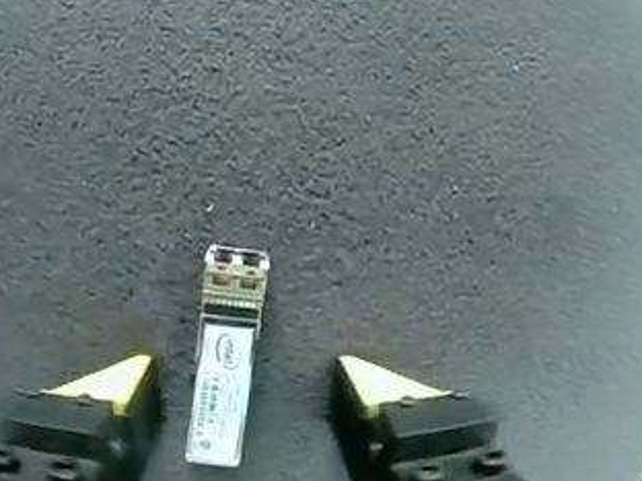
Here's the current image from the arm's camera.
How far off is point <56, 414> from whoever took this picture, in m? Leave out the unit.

0.07

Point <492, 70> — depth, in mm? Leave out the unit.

112

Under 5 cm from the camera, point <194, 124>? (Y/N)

N

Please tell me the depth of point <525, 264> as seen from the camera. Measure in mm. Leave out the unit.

116

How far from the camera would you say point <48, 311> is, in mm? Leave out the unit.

91

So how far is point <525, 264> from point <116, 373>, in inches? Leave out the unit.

4

